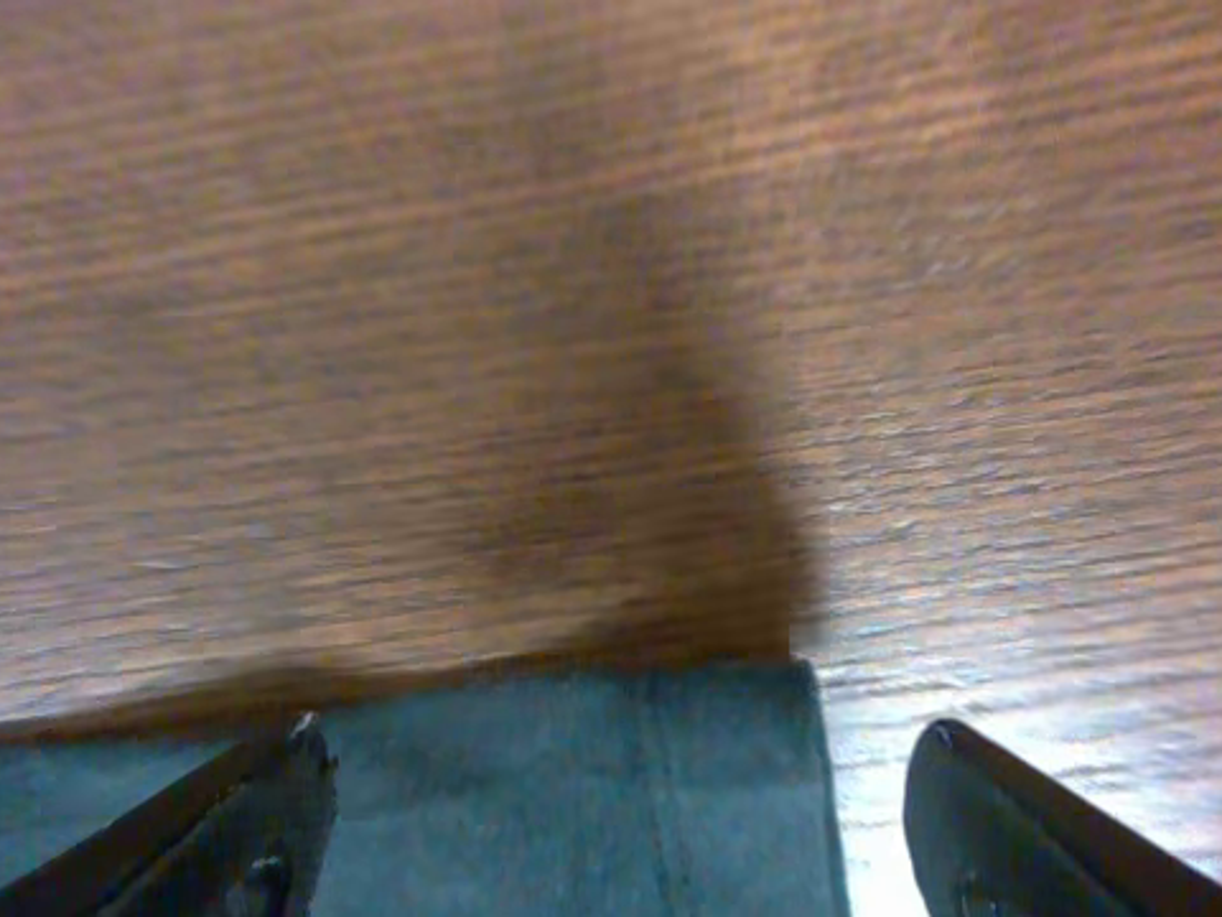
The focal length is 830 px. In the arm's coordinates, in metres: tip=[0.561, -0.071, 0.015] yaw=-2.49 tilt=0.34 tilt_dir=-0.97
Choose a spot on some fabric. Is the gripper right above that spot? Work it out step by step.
Fabric: at (579, 793)
Spot straight below the gripper: (615, 702)
Gap right in the image ≈ -0.005 m
Gap up in the image ≈ -0.012 m
Image right, in the arm's axes = (cos(yaw), sin(yaw)) = (cos(-2.49), sin(-2.49)) = (-0.795, -0.606)
Image up, in the arm's axes = (-sin(yaw), cos(yaw)) = (0.606, -0.795)
Move = gap right · image right + gap up · image up = -0.005 · (-0.795, -0.606) + (-0.012) · (0.606, -0.795) = (-0.003, 0.013) m
New position = tip + move = (0.561, -0.071) + (-0.003, 0.013) = (0.558, -0.058) m
Length of the move = √((-0.003)² + 0.013²) = 0.013 m
Lined up (within 0.02 m)? 0.013 < 0.02, so yes
